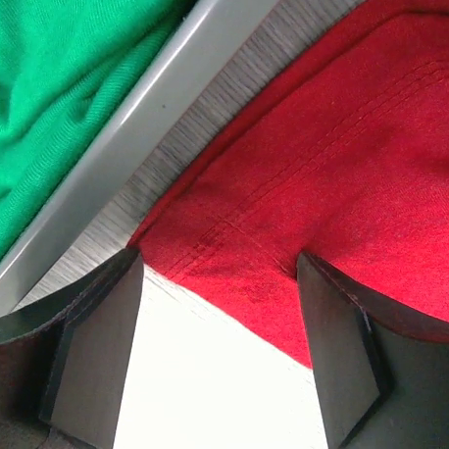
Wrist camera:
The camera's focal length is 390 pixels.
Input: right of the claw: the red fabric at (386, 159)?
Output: yes
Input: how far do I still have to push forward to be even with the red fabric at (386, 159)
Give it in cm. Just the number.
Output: 1.5
